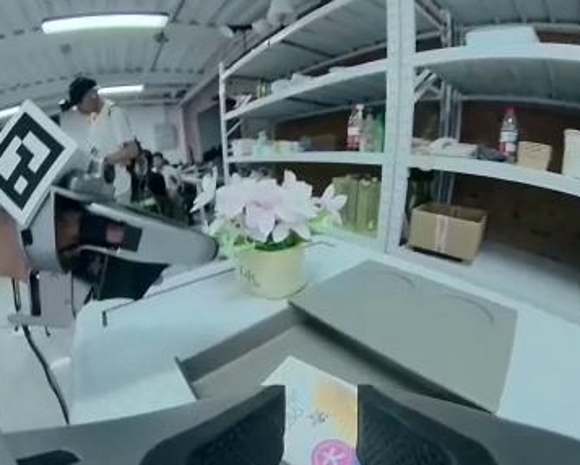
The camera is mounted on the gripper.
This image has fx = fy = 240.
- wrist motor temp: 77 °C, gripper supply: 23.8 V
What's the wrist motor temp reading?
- 77 °C
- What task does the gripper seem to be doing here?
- Placing or picking up a card at an open box
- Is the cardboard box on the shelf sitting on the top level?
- No, it's on a lower level of the shelving.
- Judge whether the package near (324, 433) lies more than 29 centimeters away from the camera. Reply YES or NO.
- NO
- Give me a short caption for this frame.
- Gripper over a printed card by an open gray box and potted pink flowers
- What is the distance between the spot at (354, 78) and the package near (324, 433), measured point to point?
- Estimated: 136.2 centimeters.
